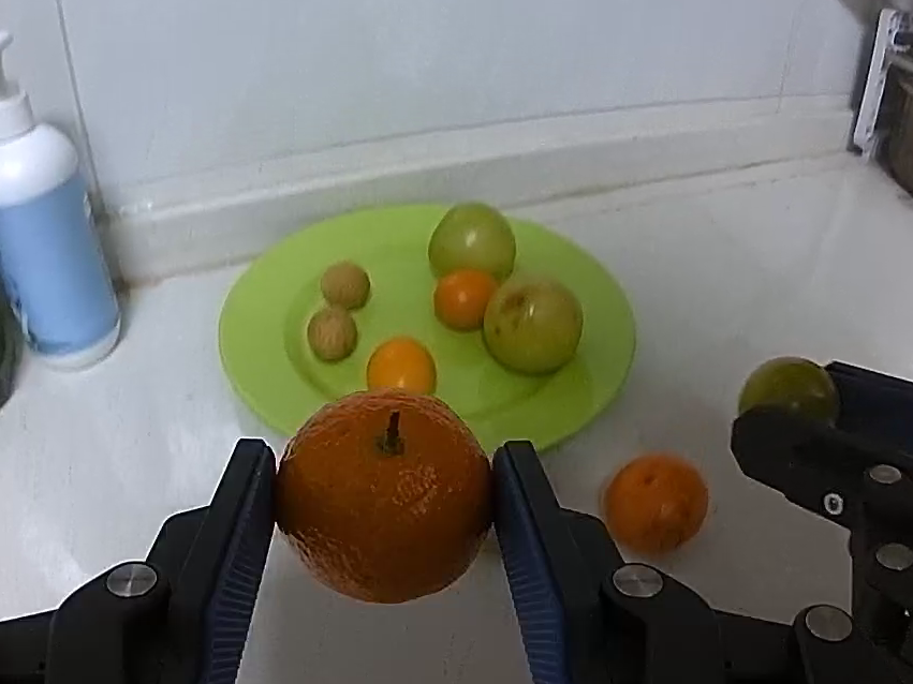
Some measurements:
<question>I'm about to grab the orange near (381, 478). How wide is it (meters)? Digits only.</question>
<answer>0.036</answer>
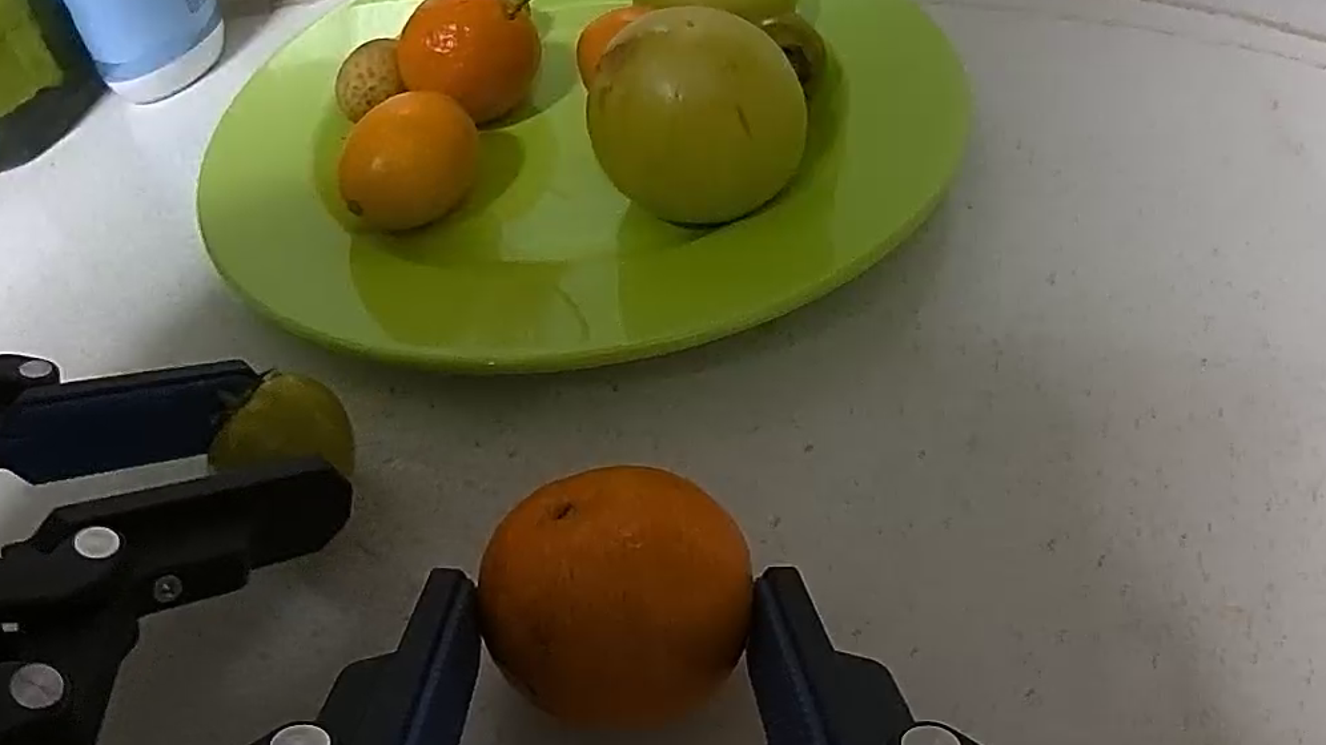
<question>I'm about to grab the big yellowish-green fruit near (692, 104). How wide is it (meters)? Digits only.</question>
<answer>0.047</answer>
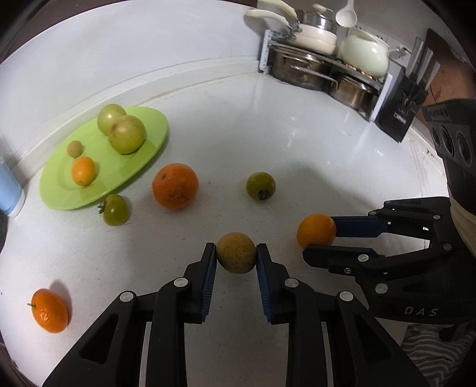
<question>I'm about to grab the large orange near (175, 183). How wide is it (meters)? Digits only.</question>
<answer>0.041</answer>
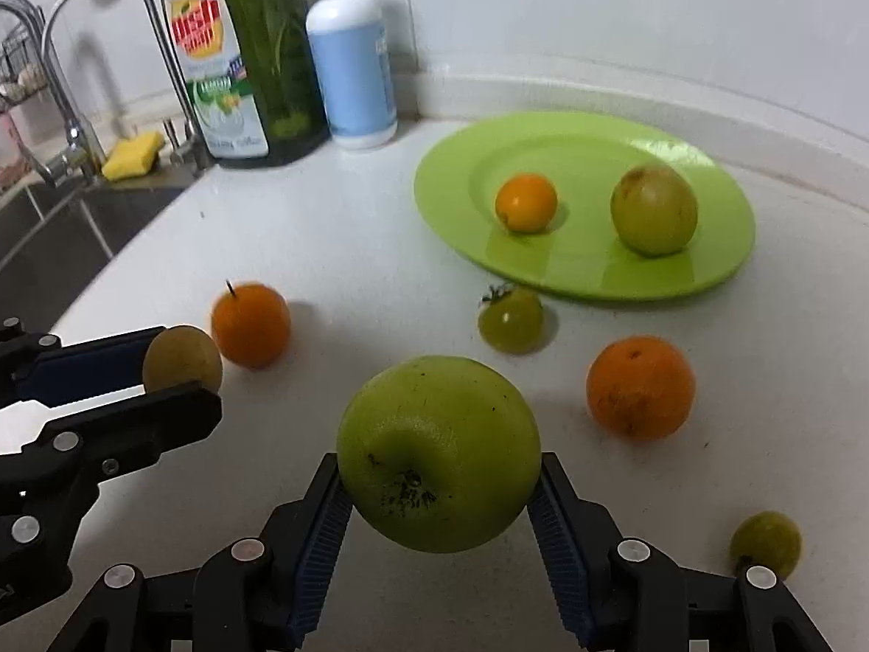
<question>I'm about to grab the green tomato near (512, 310). How wide is it (meters)? Digits only.</question>
<answer>0.028</answer>
